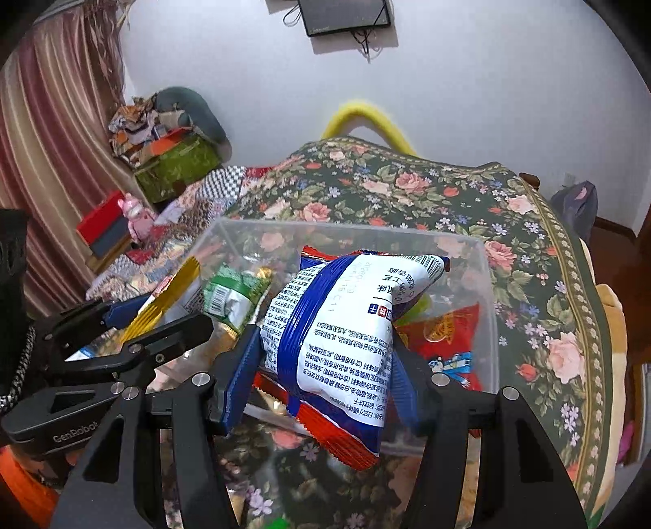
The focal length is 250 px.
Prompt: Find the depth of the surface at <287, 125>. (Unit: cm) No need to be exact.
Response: About 127 centimeters.

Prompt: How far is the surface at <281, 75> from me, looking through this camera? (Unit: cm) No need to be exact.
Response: Close to 104 centimeters.

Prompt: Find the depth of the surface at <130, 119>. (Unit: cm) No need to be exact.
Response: 115 centimeters, roughly.

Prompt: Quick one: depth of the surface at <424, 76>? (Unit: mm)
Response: 840 millimeters or so.

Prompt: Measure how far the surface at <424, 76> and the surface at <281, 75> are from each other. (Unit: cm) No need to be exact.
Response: Around 73 centimeters, point to point.

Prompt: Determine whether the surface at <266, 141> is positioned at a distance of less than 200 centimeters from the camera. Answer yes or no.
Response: yes

